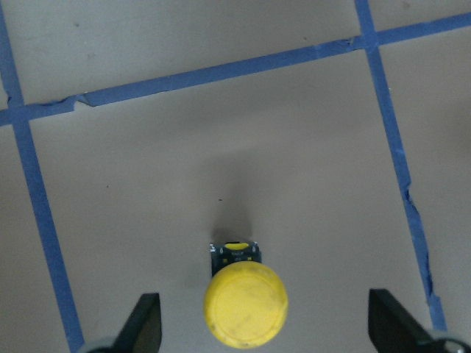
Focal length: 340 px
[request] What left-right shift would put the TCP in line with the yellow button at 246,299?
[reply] left 0.8 centimeters
